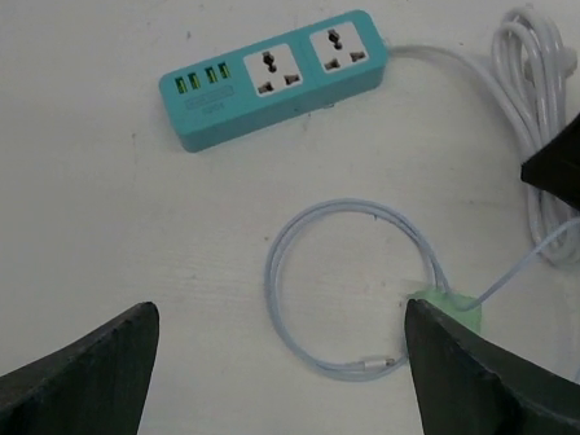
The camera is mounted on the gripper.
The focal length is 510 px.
- the teal power strip longest dimension: 16cm
- width of the teal power strip: 6cm
